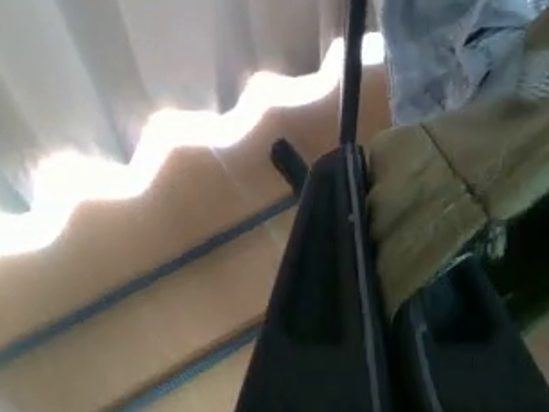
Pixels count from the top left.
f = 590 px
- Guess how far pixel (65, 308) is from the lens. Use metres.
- 0.895 m
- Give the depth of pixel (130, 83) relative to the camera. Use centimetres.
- 90.2 cm
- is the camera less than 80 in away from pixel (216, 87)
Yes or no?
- yes
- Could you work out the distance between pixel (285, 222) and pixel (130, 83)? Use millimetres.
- 323 mm
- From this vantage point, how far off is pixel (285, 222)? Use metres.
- 0.963 m
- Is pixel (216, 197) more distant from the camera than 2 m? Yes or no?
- no
